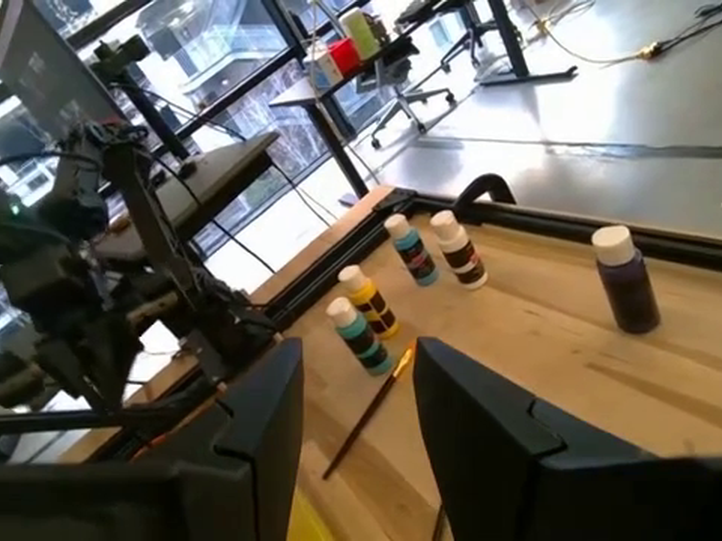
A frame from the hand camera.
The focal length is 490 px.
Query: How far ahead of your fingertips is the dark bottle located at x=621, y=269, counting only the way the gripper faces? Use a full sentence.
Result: Along the gripper's pointing direction, the dark bottle located at x=621, y=269 lies ahead of the fingertips by 26.6 centimetres.
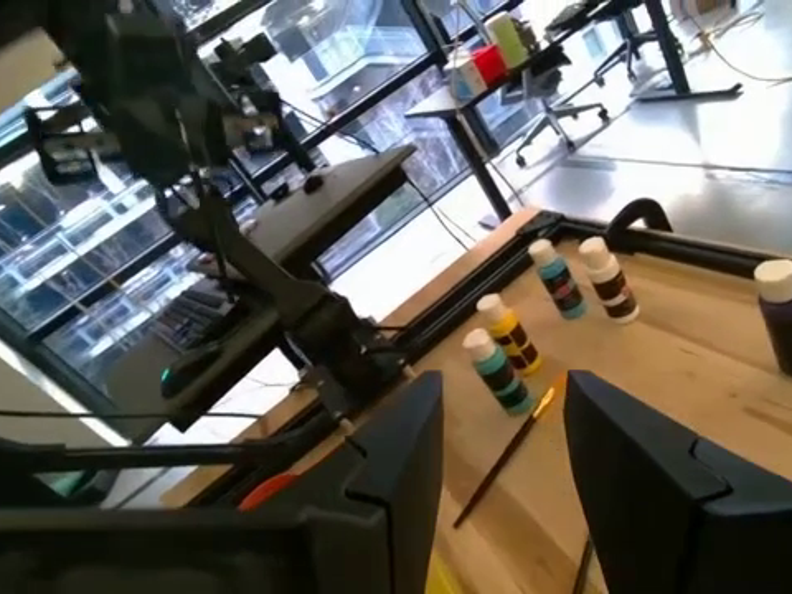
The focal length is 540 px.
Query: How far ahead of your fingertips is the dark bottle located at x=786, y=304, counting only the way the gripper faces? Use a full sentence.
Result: Along the gripper's pointing direction, the dark bottle located at x=786, y=304 lies ahead of the fingertips by 26.5 centimetres.
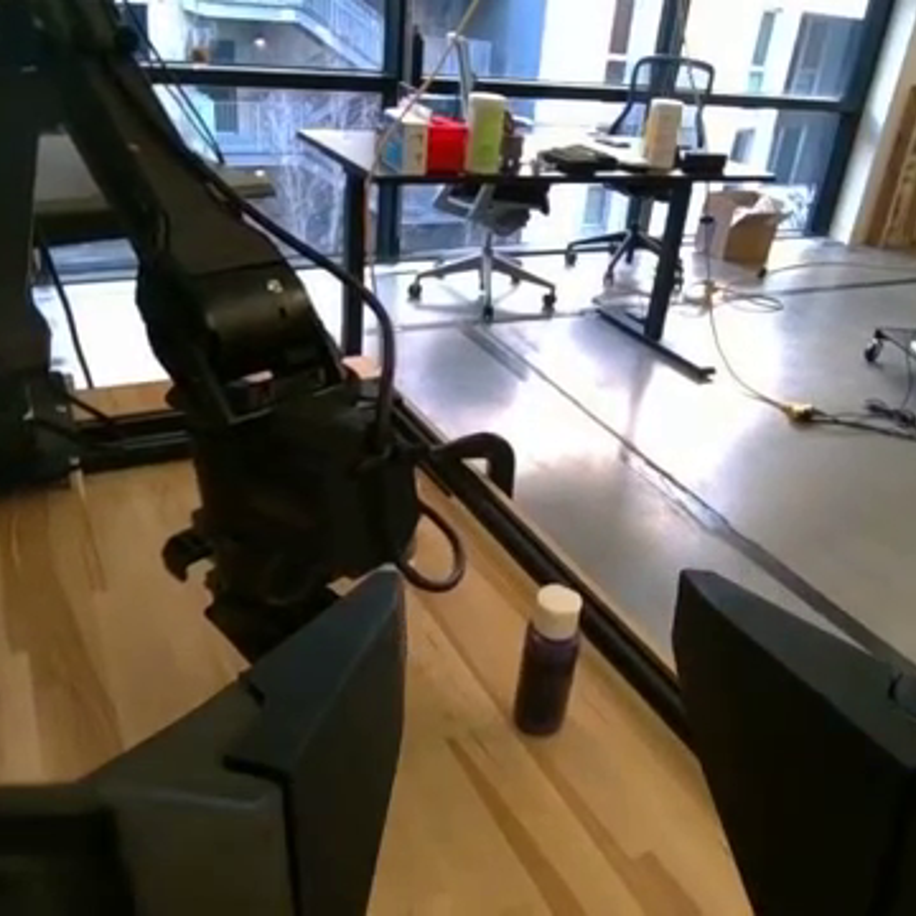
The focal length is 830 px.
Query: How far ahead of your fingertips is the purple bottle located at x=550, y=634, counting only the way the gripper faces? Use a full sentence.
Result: Along the gripper's pointing direction, the purple bottle located at x=550, y=634 lies ahead of the fingertips by 32.3 centimetres.
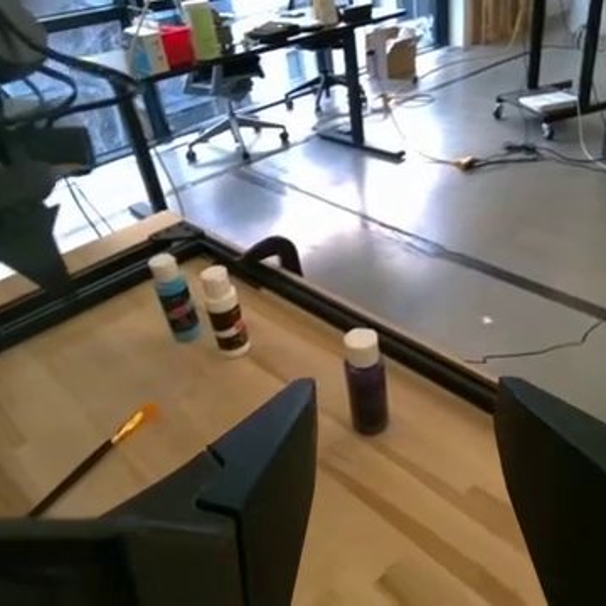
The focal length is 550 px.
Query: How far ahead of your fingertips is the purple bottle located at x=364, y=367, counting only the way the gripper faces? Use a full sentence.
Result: Along the gripper's pointing direction, the purple bottle located at x=364, y=367 lies ahead of the fingertips by 29.9 centimetres.
